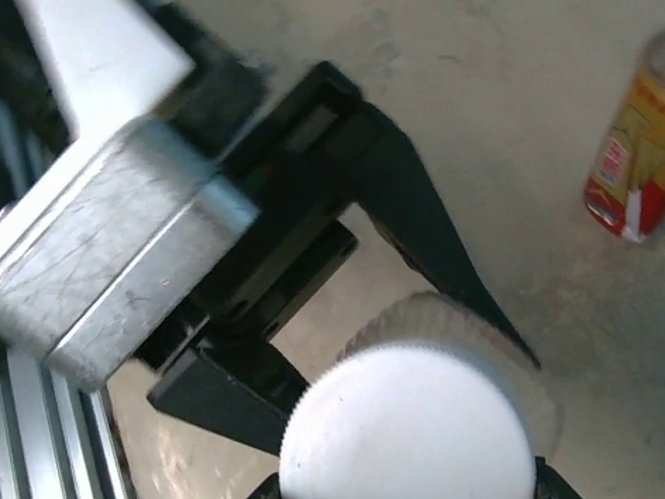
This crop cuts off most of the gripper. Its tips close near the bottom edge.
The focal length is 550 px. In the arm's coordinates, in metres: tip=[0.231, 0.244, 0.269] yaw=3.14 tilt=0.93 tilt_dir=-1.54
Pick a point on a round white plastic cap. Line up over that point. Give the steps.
Round white plastic cap: pixel (409, 467)
Going straight down, the gripper lands at: (410, 496)
Error right in the image ≈ 0.000 m
Error up in the image ≈ 0.003 m
Image right, in the arm's axes = (cos(yaw), sin(yaw)) = (cos(3.14), sin(3.14)) = (-1.000, 0.002)
Image up, in the arm's axes = (-sin(yaw), cos(yaw)) = (-0.002, -1.000)
Move = error right × image right + error up × image up = 0.000 × (-1.000, 0.002) + 0.003 × (-0.002, -1.000) = (0.000, -0.003) m
New position = tip + move = (0.231, 0.244) + (0.000, -0.003) = (0.231, 0.241) m
Distance to move = √(0.000² + (-0.003)²) = 0.003 m
Lined up to begin with (within 0.02 m)? 0.003 < 0.02, so yes
